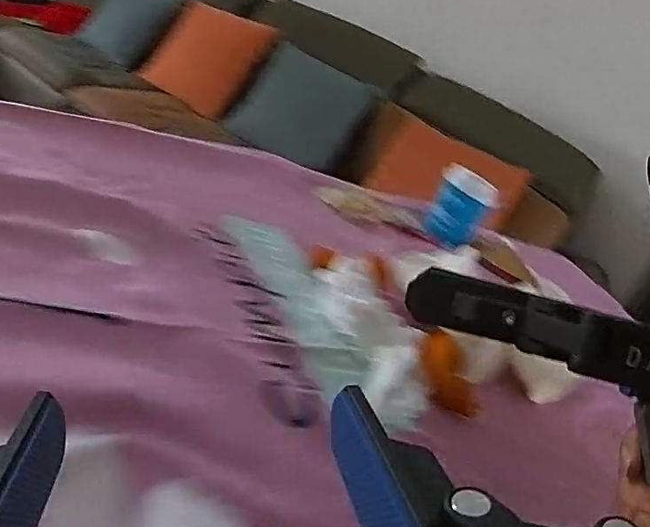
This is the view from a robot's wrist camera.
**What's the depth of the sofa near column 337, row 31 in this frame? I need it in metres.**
I'd estimate 1.931 metres.

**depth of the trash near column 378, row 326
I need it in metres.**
I'd say 0.333 metres.

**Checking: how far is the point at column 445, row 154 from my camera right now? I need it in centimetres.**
158.1 centimetres, roughly.

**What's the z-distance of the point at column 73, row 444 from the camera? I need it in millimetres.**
I'd estimate 176 millimetres.

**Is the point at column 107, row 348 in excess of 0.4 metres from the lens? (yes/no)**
no

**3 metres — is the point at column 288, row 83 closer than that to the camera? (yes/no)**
yes

